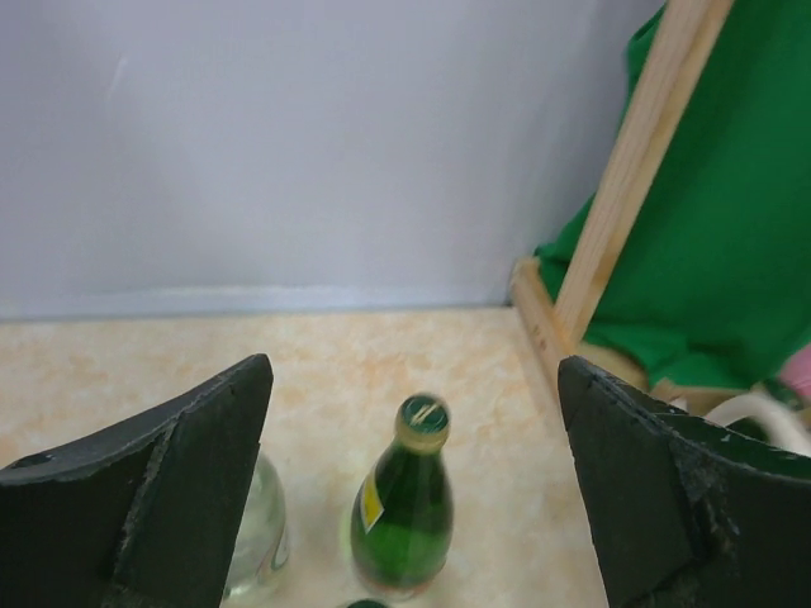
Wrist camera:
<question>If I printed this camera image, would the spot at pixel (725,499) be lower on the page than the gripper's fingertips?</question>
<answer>yes</answer>
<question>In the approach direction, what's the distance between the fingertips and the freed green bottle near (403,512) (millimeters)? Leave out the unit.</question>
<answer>8</answer>
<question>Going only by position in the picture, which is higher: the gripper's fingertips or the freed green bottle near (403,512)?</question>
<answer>the gripper's fingertips</answer>
